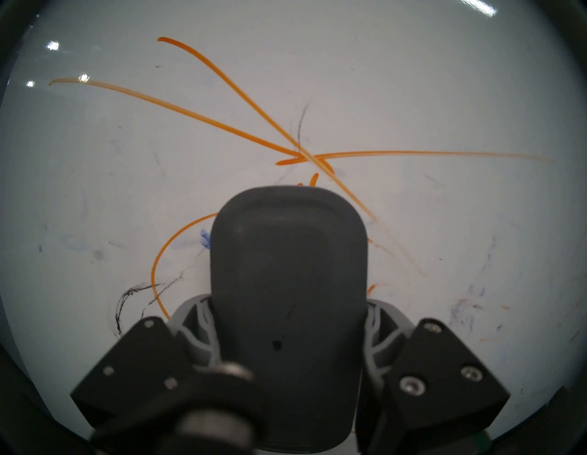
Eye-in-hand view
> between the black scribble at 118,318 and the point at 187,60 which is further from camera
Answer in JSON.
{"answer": "black scribble at 118,318"}
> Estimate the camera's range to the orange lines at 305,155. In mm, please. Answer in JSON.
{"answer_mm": 88}
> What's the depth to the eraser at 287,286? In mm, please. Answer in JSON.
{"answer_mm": 94}
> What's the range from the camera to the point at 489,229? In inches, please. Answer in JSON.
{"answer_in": 3}
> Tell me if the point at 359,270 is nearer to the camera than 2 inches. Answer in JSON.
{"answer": false}
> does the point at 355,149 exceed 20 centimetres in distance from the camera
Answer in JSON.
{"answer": false}
